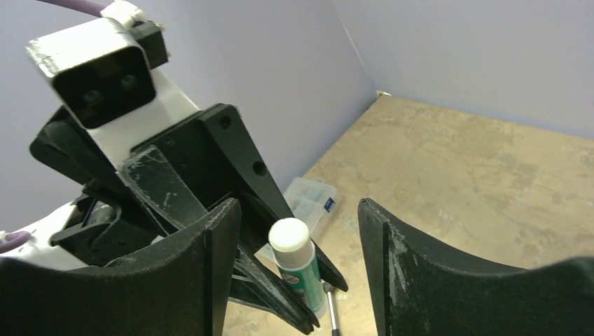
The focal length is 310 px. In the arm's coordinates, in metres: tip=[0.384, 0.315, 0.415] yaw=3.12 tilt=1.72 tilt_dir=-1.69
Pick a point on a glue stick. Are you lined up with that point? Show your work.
Glue stick: at (293, 248)
Going straight down, the gripper lands at: (298, 225)
Error right in the picture ≈ -0.001 m
Error up in the picture ≈ -0.015 m
Picture right, in the arm's axes = (cos(yaw), sin(yaw)) = (cos(3.12), sin(3.12)) = (-1.000, 0.022)
Picture up, in the arm's axes = (-sin(yaw), cos(yaw)) = (-0.022, -1.000)
Move = error right × picture right + error up × picture up = -0.001 × (-1.000, 0.022) + (-0.015) × (-0.022, -1.000) = (0.001, 0.015) m
Target = tip + move = (0.384, 0.315) + (0.001, 0.015) = (0.385, 0.330) m
Distance to move = √(0.001² + 0.015²) = 0.015 m
Lined up (within 0.02 m)? 0.015 < 0.02, so yes
